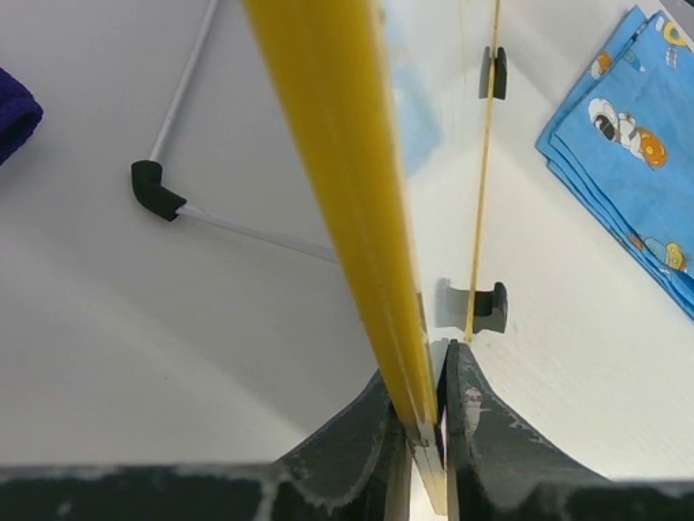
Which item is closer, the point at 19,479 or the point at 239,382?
the point at 19,479

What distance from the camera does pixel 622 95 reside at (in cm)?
44.9

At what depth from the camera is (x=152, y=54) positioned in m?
0.269

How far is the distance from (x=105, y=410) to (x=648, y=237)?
349 mm

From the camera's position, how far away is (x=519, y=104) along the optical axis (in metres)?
0.389

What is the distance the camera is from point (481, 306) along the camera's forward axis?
273mm

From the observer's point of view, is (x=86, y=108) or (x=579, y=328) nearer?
(x=86, y=108)

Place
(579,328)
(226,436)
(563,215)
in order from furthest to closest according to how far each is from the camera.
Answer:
1. (563,215)
2. (579,328)
3. (226,436)

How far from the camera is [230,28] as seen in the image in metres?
0.295

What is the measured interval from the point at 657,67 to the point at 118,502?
0.580 metres

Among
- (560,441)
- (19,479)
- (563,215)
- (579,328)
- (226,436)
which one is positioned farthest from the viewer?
(563,215)

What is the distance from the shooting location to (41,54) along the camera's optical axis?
0.811ft

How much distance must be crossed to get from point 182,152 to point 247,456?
125 millimetres

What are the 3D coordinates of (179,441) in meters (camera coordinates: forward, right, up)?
(0.209, -0.056, -0.062)

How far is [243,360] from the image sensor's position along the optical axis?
0.231m

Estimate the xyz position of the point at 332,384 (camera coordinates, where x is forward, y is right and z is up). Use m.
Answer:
(0.243, -0.005, -0.051)

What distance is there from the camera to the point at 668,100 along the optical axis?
485 mm

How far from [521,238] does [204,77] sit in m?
0.187

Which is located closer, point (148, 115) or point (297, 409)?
point (297, 409)

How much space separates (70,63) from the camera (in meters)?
0.251

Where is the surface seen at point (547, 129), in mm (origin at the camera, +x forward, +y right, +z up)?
(388, 136, 89)

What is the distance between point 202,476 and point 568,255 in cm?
34.8

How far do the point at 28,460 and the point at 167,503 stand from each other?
183 mm
